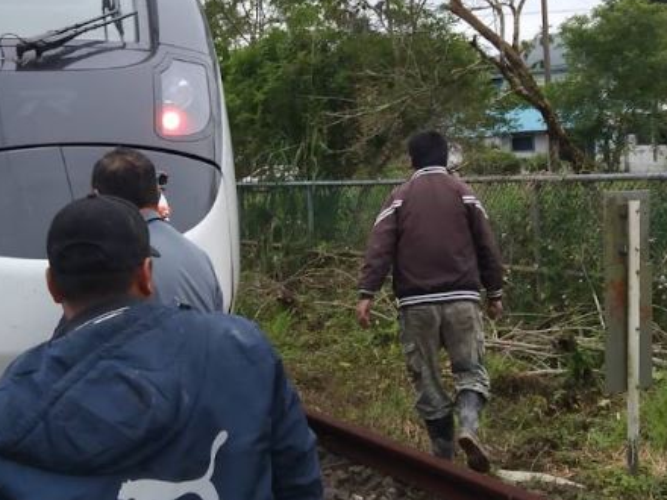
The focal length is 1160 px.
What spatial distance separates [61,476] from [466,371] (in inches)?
167

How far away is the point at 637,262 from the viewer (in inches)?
217

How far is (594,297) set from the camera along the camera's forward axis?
27.4 ft

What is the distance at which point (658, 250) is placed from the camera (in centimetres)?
805

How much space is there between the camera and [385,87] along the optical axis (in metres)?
14.6

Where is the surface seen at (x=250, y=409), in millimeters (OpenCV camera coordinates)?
(-144, 277, 2035)

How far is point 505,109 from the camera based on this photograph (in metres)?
15.5

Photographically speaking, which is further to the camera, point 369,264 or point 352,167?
point 352,167

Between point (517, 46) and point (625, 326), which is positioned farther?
point (517, 46)

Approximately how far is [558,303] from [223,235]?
4770 mm

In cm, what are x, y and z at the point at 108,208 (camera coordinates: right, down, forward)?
(-39, -7, 204)

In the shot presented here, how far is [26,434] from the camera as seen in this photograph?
1830 millimetres

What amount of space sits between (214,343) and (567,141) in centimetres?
1175

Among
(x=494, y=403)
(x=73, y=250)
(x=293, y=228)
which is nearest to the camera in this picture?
(x=73, y=250)

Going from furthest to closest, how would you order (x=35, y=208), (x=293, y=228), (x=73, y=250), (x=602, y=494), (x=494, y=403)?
(x=293, y=228)
(x=494, y=403)
(x=602, y=494)
(x=35, y=208)
(x=73, y=250)

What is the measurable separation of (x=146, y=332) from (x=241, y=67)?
14426 mm

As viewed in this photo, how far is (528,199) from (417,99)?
5.49 metres

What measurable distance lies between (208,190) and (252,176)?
440 inches

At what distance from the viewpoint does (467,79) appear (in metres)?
14.5

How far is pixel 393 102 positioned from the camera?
45.8 feet

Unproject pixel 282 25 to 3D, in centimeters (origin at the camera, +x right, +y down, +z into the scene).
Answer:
(-73, -322, 1645)

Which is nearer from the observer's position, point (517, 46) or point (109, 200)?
point (109, 200)

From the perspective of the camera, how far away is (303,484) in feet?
7.17
